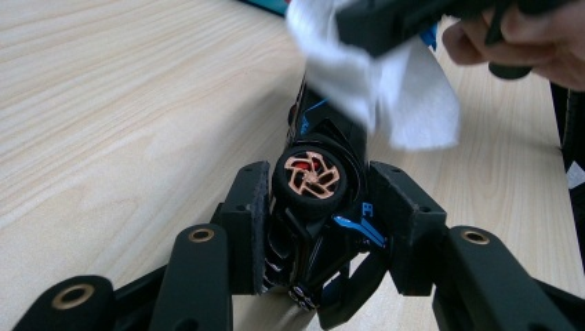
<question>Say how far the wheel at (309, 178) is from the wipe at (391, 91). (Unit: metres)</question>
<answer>0.049 m</answer>
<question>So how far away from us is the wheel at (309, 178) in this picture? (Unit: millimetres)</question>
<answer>85 mm</answer>
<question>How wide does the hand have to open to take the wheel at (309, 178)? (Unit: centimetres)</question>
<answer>2.0 cm</answer>
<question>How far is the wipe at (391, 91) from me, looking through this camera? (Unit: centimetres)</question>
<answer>10.8 cm</answer>
